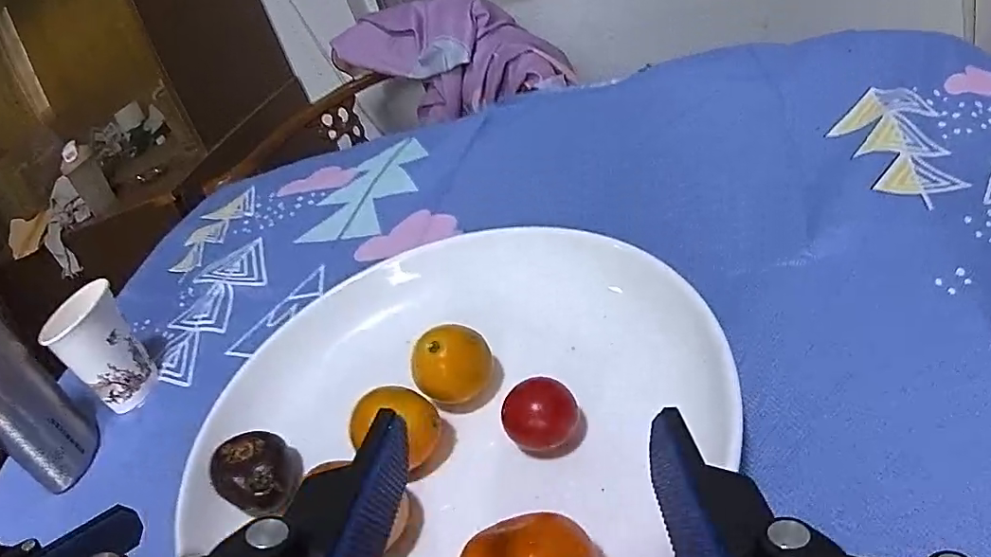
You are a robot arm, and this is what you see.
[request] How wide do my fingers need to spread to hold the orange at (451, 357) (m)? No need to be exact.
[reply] About 0.04 meters
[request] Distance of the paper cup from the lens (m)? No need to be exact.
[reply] About 0.32 meters
